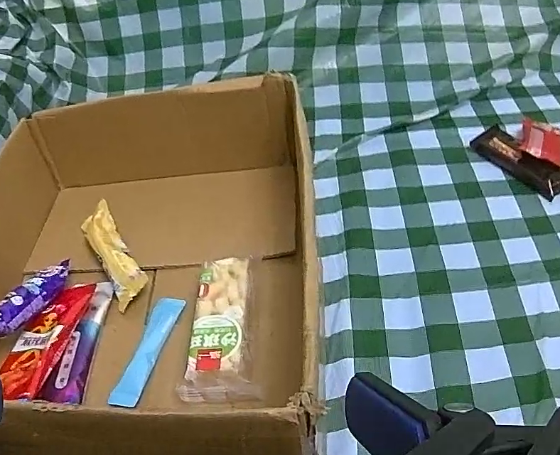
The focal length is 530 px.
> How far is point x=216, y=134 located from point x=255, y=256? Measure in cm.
13.9 centimetres
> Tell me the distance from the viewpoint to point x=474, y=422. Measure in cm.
8.8 centimetres
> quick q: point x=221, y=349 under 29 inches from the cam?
Yes
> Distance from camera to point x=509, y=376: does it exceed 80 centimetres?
No
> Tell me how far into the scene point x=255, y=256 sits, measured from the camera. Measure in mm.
452 millimetres
